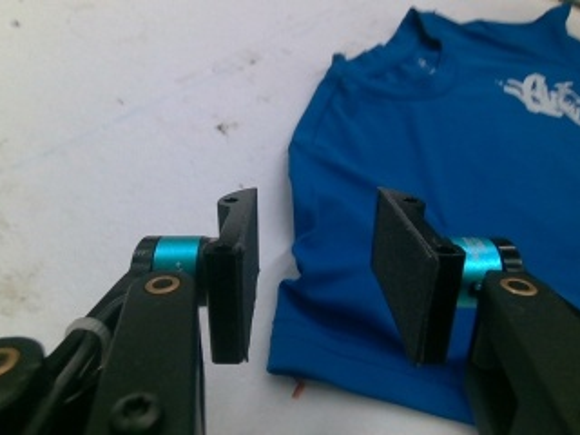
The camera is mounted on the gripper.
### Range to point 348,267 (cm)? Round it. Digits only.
17

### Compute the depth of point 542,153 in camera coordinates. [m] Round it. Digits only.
0.26

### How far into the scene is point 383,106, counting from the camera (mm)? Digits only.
259

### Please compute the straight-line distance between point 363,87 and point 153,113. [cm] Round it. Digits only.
14

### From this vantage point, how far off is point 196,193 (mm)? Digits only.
187

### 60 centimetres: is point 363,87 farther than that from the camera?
No

